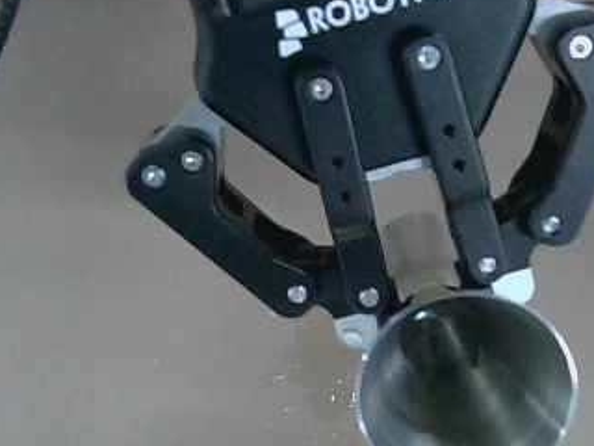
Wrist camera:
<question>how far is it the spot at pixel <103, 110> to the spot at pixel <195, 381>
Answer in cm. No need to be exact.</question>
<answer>13</answer>
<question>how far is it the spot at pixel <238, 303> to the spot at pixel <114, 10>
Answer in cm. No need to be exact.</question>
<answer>15</answer>
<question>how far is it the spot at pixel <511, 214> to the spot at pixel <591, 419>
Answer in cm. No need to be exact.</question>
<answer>22</answer>
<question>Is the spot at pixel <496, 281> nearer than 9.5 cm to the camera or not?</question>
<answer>no</answer>
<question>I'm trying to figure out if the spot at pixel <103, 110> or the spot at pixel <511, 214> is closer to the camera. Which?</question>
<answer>spot at pixel <511, 214></answer>
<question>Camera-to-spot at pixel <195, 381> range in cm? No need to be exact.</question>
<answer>40</answer>
